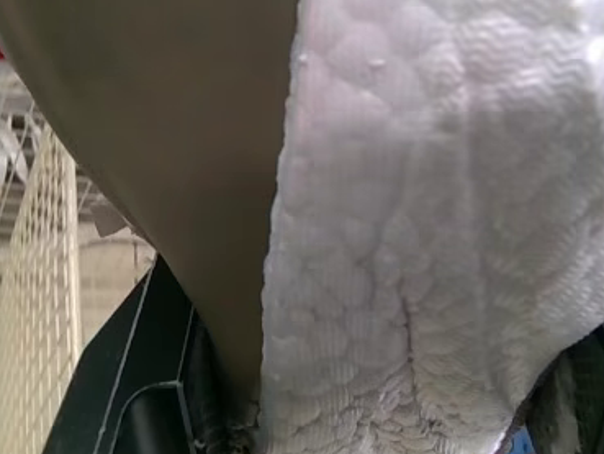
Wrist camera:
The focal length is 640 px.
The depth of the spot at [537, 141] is 6 cm.
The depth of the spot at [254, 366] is 7 cm.
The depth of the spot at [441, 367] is 7 cm.
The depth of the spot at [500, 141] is 6 cm.
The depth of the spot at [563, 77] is 6 cm.
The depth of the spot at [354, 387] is 7 cm.
